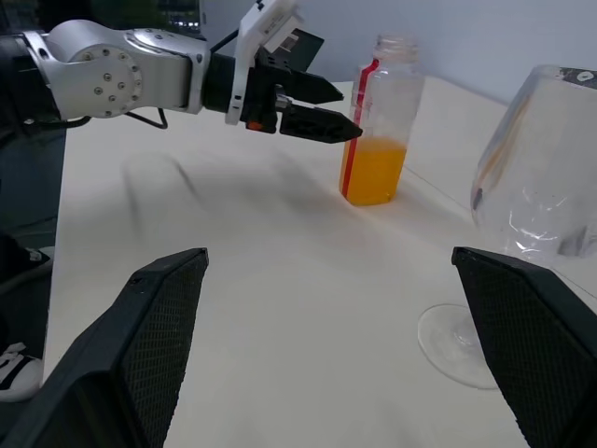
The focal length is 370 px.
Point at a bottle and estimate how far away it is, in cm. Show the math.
Position in the image: (388, 86)
Opposite edges: (359, 205), (401, 37)
Span in the image = sqrt((401 - 359)^2 + (205 - 37)^2) = 173 px
Real span: about 15.2 cm
Distance = focal length * real span / span in the image = 370 * 15.2 / 173 = 32.5 cm
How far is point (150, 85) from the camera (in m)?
0.281
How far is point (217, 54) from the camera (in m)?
0.294
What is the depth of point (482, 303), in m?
0.089
